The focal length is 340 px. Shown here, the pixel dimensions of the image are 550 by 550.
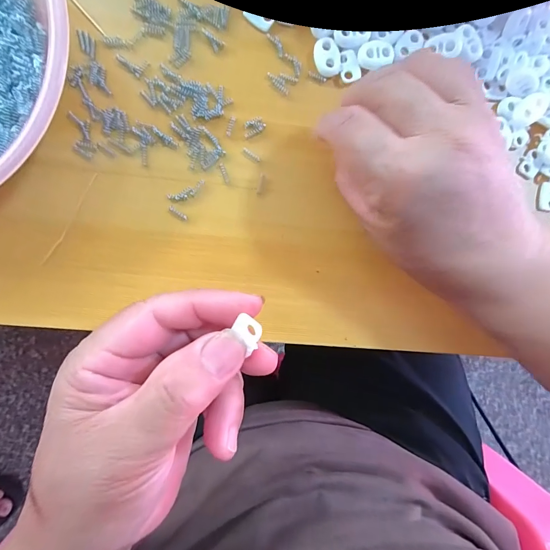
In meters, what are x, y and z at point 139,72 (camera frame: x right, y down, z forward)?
(-0.079, -0.118, 0.197)

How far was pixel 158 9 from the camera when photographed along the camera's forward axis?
196 mm

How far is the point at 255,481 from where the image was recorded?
231mm

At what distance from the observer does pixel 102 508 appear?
11.9cm

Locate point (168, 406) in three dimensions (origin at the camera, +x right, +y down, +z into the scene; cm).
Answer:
(-3.7, 4.6, 11.8)

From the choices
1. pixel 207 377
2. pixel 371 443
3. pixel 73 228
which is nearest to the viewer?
pixel 207 377

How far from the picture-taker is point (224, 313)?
0.436 ft

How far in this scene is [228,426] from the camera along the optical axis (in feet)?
0.461

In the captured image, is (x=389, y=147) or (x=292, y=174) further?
(x=292, y=174)

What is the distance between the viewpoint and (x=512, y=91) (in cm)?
21.3

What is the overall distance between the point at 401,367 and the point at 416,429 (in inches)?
2.05

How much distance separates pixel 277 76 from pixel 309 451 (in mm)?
255

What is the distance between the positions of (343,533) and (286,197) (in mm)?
201

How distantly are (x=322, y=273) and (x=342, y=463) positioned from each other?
142 millimetres

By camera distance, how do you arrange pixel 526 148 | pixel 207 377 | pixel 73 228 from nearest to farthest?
pixel 207 377 → pixel 73 228 → pixel 526 148

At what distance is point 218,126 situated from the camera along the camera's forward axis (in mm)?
200

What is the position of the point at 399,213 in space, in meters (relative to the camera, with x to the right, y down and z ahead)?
(0.054, -0.026, 0.145)

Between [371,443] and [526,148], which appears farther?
[371,443]

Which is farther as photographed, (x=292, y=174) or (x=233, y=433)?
(x=292, y=174)

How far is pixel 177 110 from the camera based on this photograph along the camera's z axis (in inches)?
7.81

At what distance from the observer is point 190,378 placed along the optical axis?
0.122 meters

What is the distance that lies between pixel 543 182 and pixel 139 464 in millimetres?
276

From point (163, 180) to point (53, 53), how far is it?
74 millimetres
